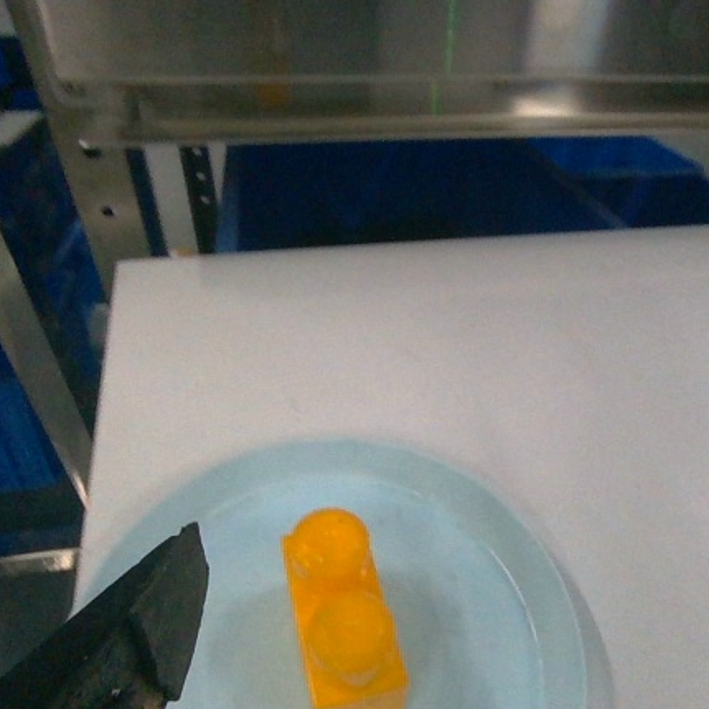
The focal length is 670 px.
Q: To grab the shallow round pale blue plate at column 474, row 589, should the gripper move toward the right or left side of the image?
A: right
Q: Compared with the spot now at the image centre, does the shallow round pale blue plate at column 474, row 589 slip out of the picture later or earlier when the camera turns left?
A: earlier
